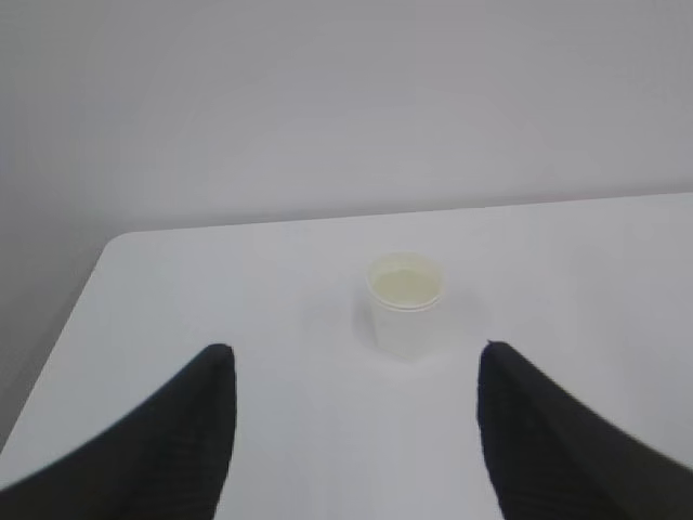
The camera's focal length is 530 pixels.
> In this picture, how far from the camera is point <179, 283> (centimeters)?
Roughly 59.3 cm
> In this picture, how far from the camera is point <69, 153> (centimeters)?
Roughly 62.2 cm
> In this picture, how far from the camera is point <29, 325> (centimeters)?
Roughly 80.8 cm
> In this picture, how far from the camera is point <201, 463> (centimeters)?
Roughly 9.7 cm
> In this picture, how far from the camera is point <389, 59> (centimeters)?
Roughly 56.0 cm
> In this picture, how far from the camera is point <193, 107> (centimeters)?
Roughly 59.0 cm
